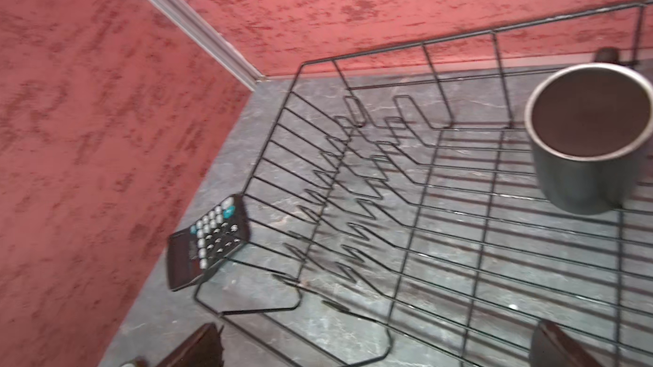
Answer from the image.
Input: From the tips of the fingers, how far forward along the approach axis is the black mug located at 589,141? In cm, please.
Output: 14.0
Input: With respect to the gripper, is the black mug located at 589,141 located on the left or on the right?
Output: right
